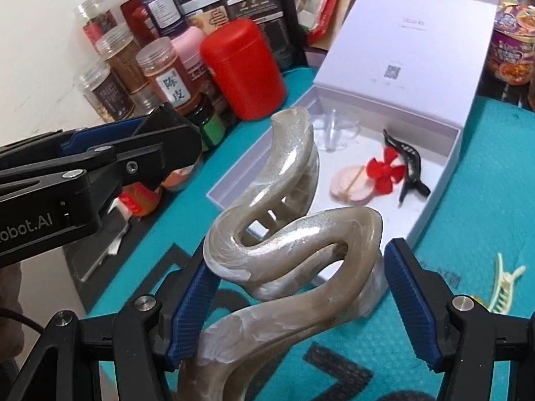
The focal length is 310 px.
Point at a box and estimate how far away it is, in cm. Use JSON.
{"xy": [403, 65], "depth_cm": 36.7}
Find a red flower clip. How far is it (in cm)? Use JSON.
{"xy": [383, 172], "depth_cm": 34.4}
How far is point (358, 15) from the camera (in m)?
0.427
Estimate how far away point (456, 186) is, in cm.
33.0
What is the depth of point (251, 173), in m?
0.394
